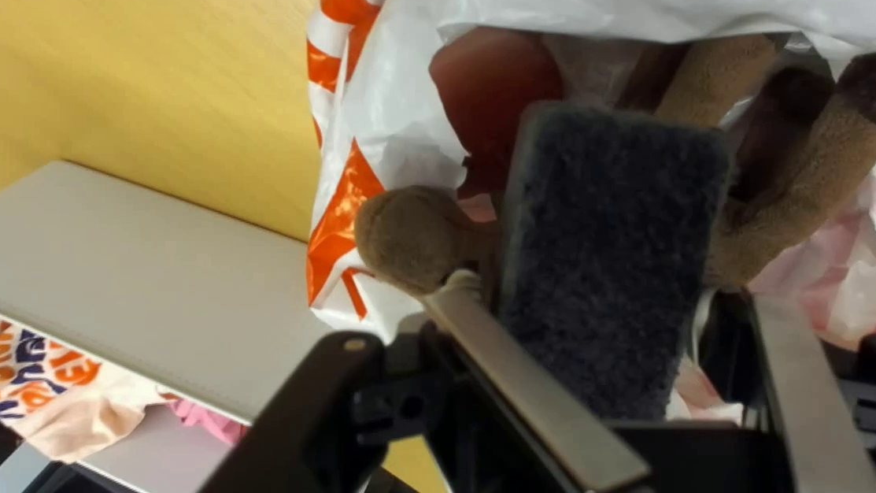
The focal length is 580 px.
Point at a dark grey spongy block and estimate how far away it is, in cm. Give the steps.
Pixel: (617, 180)
Edge pixels: (503, 240), (700, 282)
Size in pixels = sqrt((700 - 503)^2 + (282 - 240)^2) = 201 px
Physical size: about 4.9 cm
Depth = focal length * physical size / size in pixels = 580 * 4.9 / 201 = 14.1 cm
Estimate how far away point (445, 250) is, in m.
0.182
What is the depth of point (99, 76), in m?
0.455
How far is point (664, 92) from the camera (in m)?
0.201
